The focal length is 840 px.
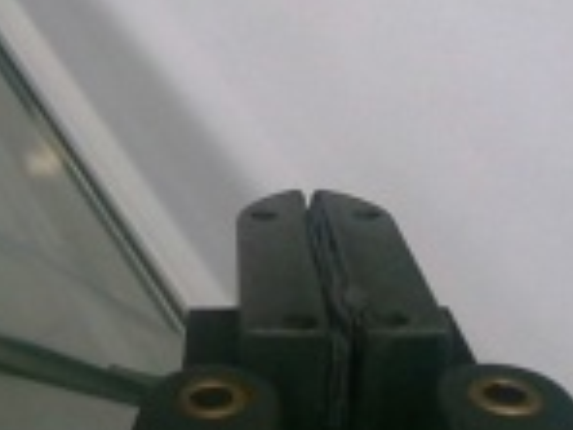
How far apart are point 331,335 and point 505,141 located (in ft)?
0.455

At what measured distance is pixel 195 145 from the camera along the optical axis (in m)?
0.201

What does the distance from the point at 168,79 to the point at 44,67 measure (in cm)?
3.1

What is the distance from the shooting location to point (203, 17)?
0.715 feet

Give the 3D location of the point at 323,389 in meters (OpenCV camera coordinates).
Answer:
(0.003, 0.016, 0.079)

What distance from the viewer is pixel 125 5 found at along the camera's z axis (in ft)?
0.716

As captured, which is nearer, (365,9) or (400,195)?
(400,195)

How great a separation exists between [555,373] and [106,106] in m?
0.119

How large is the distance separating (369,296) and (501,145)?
131mm

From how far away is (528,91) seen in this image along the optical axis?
213mm

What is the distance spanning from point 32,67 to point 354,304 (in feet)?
0.494

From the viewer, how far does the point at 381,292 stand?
0.085 m

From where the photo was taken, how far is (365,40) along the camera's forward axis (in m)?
0.217

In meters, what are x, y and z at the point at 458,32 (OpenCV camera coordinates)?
(0.044, -0.047, 0.220)

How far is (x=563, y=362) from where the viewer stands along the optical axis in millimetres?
182

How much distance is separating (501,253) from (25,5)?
0.442 ft

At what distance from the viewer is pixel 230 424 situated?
68 mm

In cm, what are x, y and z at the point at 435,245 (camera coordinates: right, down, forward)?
(3.3, 0.7, 19.3)

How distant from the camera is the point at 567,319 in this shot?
187 mm
